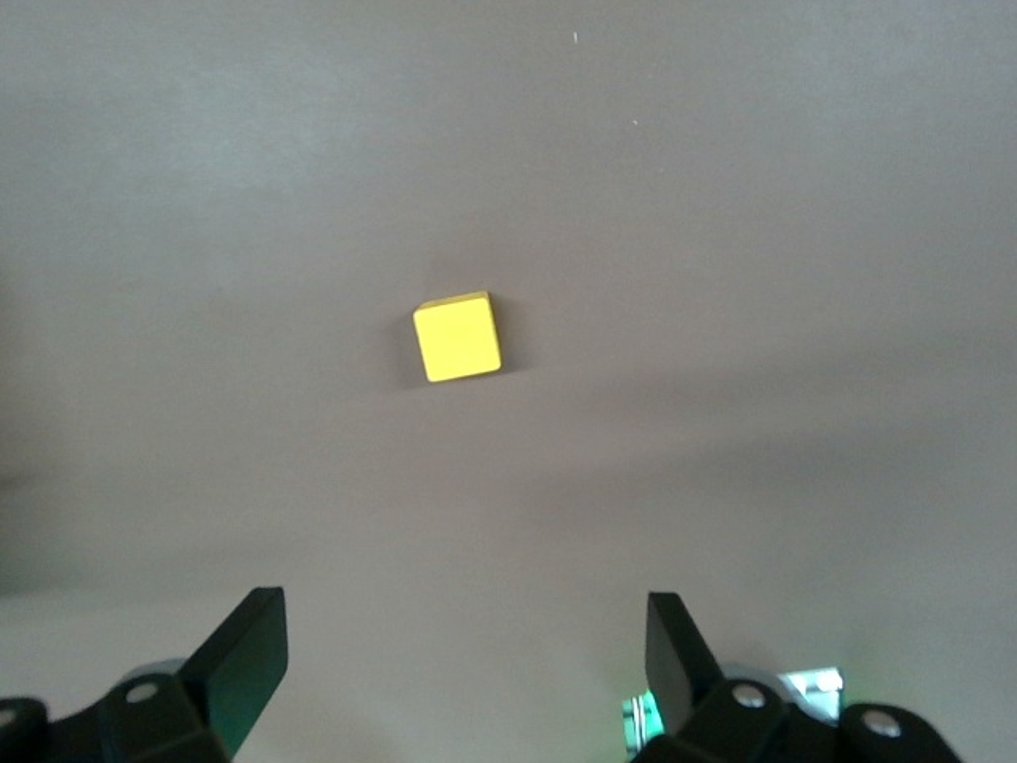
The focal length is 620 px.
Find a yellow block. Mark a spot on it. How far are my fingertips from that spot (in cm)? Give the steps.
Where the fingertips would meet: at (472, 608), depth ≈ 16.4 cm
Yellow block: at (456, 334), depth ≈ 40.1 cm
Ahead = object depth − fingertip depth = 40.1 − 16.4 = 23.7 cm
Right of the fingertips ≈ -2.5 cm
Down from the fingertips ≈ -9.2 cm
Distance = √(ahead² + right² + down²) = √(23.7² + (-2.5)² + (-9.2)²) = 25.5 cm
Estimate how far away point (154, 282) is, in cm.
44.0
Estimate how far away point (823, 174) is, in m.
0.43
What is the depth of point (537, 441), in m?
0.47
